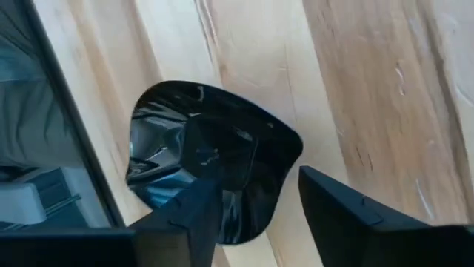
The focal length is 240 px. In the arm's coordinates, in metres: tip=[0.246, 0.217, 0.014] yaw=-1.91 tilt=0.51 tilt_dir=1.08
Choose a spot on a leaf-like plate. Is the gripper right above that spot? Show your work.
Leaf-like plate: at (211, 160)
Where the gripper would land: (266, 172)
Error right in the image ~ -0.026 m
Error up in the image ~ 0.004 m
Image right, in the arm's axes = (cos(yaw), sin(yaw)) = (cos(-1.91), sin(-1.91)) = (-0.333, -0.943)
Image up, in the arm's axes = (-sin(yaw), cos(yaw)) = (0.943, -0.333)
Move = error right * image right + error up * image up = -0.026 * (-0.333, -0.943) + 0.004 * (0.943, -0.333) = (0.012, 0.023) m
Target = tip + move = (0.246, 0.217) + (0.012, 0.023) = (0.258, 0.240) m
Length of the move = sqrt(0.012**2 + 0.023**2) = 0.026 m
Lined up (within 0.02 m)? 0.026 >= 0.02, so no
